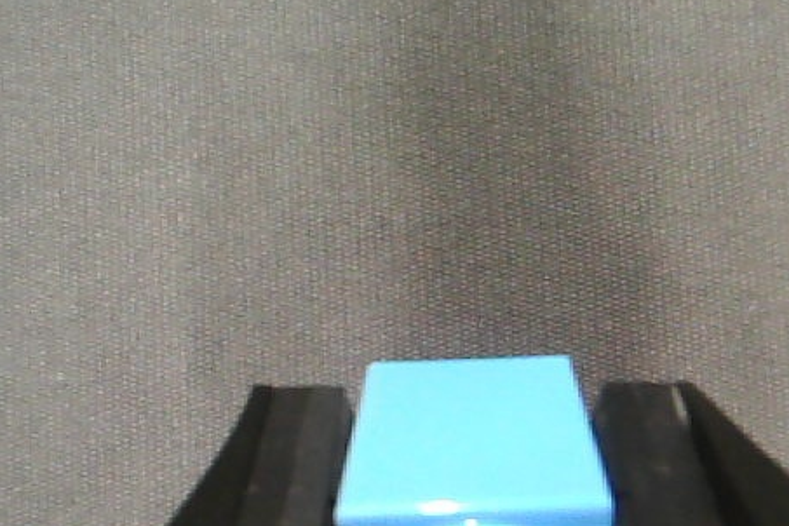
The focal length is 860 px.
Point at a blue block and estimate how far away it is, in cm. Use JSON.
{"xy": [476, 505], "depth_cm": 8.3}
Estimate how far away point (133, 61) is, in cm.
25.9
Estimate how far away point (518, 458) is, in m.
0.088
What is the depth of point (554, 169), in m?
0.253
